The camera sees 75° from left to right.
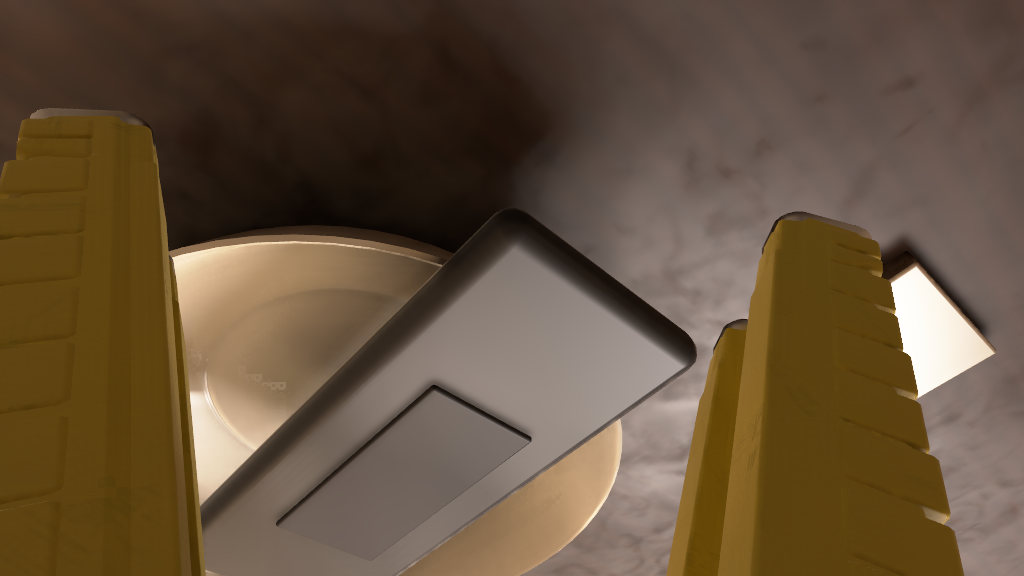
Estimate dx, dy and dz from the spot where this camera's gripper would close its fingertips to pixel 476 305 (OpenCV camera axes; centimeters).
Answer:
(-0.3, 1.4, 7.6)

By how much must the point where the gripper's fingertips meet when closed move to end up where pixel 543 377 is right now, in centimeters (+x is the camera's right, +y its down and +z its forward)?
(2.1, 4.1, 9.9)

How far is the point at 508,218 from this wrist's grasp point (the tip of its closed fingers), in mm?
65

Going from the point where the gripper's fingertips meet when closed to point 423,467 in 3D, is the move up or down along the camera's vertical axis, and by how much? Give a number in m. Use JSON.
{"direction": "down", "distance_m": 0.080}

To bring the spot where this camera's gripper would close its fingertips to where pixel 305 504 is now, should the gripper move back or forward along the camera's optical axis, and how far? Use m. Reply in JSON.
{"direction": "forward", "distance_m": 0.133}

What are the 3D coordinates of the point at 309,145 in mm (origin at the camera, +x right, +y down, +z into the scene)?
(-78, -55, 257)

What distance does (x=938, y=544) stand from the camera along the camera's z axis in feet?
0.248

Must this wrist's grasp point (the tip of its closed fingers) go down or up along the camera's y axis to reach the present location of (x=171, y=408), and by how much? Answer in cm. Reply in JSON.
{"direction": "down", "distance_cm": 2.1}

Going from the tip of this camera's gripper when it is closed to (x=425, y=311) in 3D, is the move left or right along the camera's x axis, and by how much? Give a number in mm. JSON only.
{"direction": "left", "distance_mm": 20}

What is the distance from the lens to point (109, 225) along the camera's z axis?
0.096m

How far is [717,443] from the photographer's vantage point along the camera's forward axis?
0.412 ft

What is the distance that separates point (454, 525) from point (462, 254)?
14.5cm

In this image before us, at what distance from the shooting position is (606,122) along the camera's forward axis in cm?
26.0

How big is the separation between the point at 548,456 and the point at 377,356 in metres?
0.086

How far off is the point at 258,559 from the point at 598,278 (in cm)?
21.1

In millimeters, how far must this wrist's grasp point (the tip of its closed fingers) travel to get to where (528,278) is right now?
72

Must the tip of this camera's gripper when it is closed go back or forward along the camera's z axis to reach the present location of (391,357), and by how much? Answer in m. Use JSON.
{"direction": "forward", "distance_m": 0.089}

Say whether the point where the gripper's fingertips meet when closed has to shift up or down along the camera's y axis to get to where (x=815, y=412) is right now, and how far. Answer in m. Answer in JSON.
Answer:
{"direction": "down", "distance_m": 0.025}

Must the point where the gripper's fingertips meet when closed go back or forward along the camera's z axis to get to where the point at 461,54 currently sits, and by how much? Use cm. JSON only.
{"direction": "forward", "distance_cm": 9.3}

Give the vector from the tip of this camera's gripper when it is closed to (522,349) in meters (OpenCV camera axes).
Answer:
(0.013, 0.030, 0.090)
